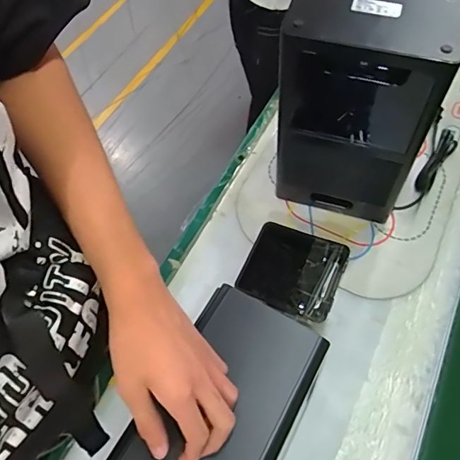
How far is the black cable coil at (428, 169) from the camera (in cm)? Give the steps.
Endpoints: (441, 109), (394, 210)
Actual span ≈ 19.8 cm
Span in the image = √((441 - 394)² + (210 - 109)²) = 111 px
Focal length ≈ 450 px
Depth = focal length · actual span / span in the image = 450 · 19.8 / 111 = 80.3 cm
